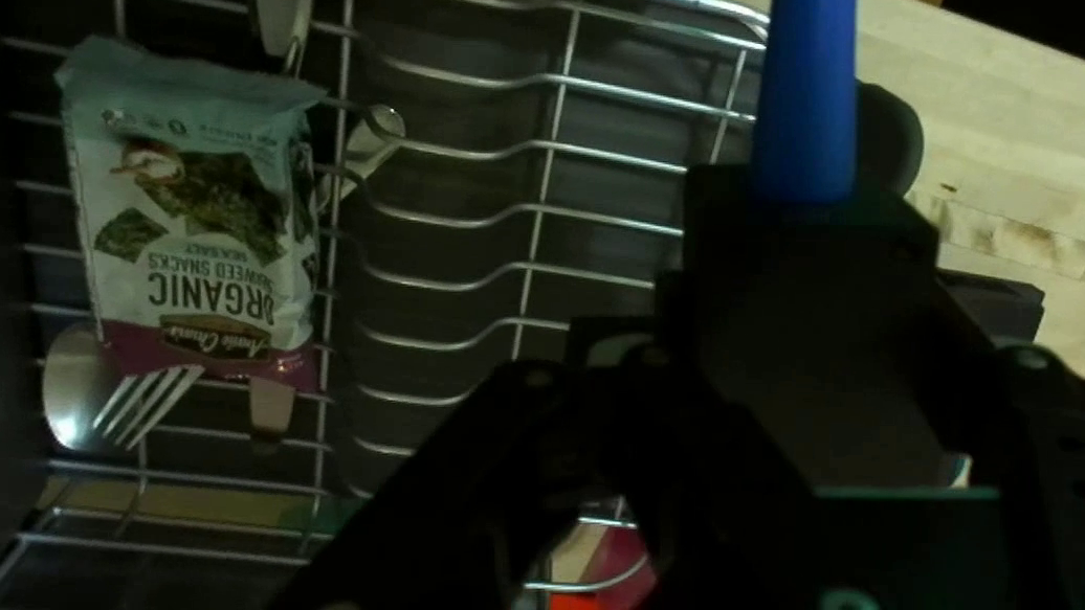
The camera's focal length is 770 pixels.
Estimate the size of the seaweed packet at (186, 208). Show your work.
Physical size ≈ 12.5 cm
Edge pixels: (183, 364), (190, 59)
Size in the image = √((190 - 183)² + (364 - 59)²) = 305 px
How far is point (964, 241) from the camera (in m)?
0.450
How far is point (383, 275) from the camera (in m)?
0.338
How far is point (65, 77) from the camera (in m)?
0.272
